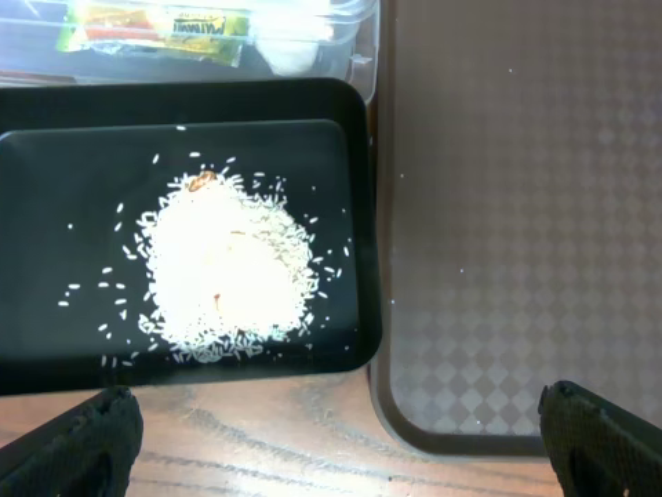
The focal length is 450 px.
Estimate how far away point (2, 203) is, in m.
0.303
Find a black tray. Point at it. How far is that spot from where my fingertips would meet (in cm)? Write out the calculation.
Where the fingertips would meet: at (333, 408), depth ≈ 9.5 cm
Black tray: at (40, 152), depth ≈ 31.1 cm
Ahead = object depth − fingertip depth = 31.1 − 9.5 = 21.6 cm
Right of the fingertips ≈ -20.7 cm
Down from the fingertips ≈ -10.2 cm
Straight-line distance = √(ahead² + right² + down²) = √(21.6² + (-20.7)² + (-10.2)²) = 31.6 cm
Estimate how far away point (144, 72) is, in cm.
31.2
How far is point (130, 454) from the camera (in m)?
0.094
